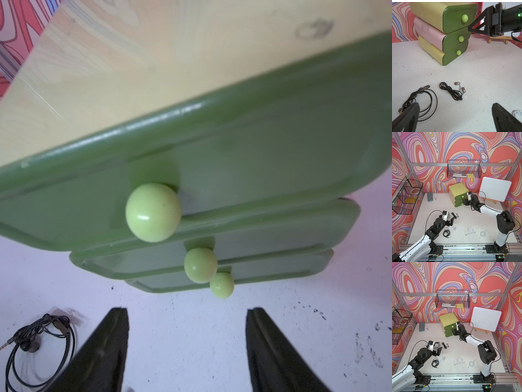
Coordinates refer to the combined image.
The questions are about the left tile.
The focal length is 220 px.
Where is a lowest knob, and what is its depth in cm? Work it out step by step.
Location: (221, 285)
Opposite edges: (210, 285), (234, 285)
Span in the image = 234 - 210 = 24 px
Physical span ≈ 2.4 cm
Depth = focal length * physical span / span in the image = 220 * 2.4 / 24 = 22.0 cm
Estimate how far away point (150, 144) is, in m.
0.075
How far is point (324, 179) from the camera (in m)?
0.093
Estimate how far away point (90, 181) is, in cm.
9.0
